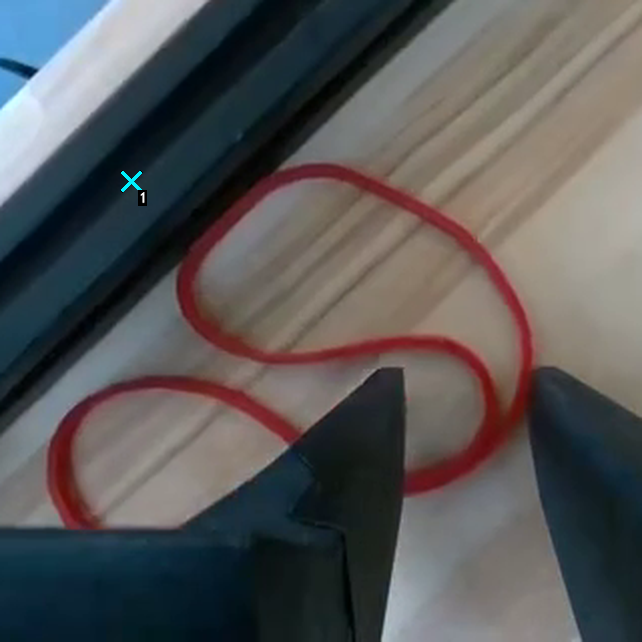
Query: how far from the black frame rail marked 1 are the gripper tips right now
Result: 2.6 in
